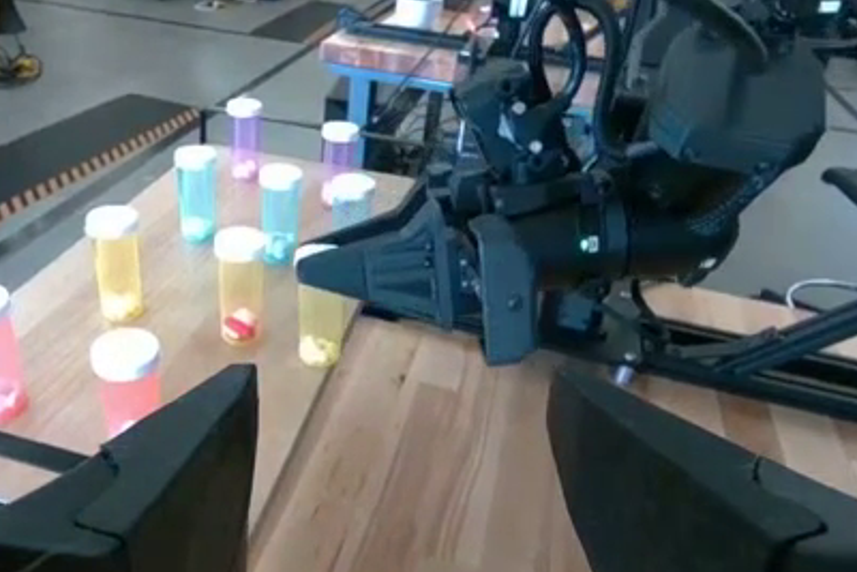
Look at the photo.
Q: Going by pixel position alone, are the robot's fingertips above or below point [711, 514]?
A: Above.
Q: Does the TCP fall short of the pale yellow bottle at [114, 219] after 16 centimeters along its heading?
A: Yes.
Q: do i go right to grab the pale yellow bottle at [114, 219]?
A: No.
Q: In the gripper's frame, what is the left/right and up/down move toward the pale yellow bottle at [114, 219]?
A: Left 14.1 centimeters, down 4.2 centimeters.
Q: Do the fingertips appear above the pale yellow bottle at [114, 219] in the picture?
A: No.
